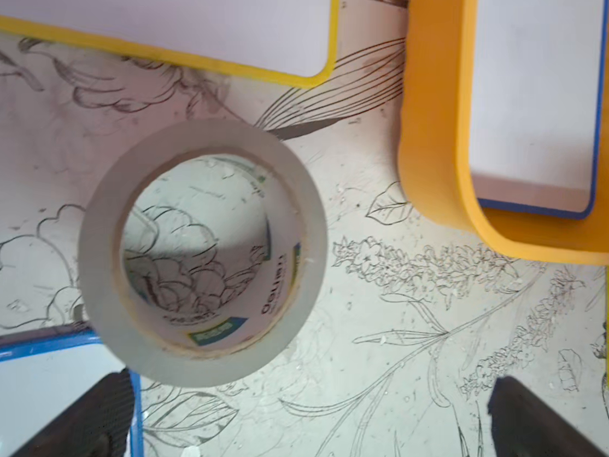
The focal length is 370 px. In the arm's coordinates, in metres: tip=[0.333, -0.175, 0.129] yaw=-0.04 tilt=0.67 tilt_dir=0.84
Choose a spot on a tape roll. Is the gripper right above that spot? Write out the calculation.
Tape roll: pixel (194, 318)
Going straight down, the gripper lands at: (216, 292)
Offset right in the image ~ -0.013 m
Offset up in the image ~ -0.010 m
Image right, in the arm's axes = (cos(yaw), sin(yaw)) = (cos(-0.04), sin(-0.04)) = (0.999, -0.040)
Image up, in the arm's axes = (-sin(yaw), cos(yaw)) = (0.040, 0.999)
Move = offset right * image right + offset up * image up = -0.013 * (0.999, -0.040) + (-0.010) * (0.040, 0.999) = (-0.013, -0.009) m
New position = tip + move = (0.333, -0.175) + (-0.013, -0.009) = (0.320, -0.184) m
Distance to move = sqrt((-0.013)**2 + (-0.009)**2) = 0.016 m
Lined up (within 0.02 m)? 0.016 < 0.02, so yes
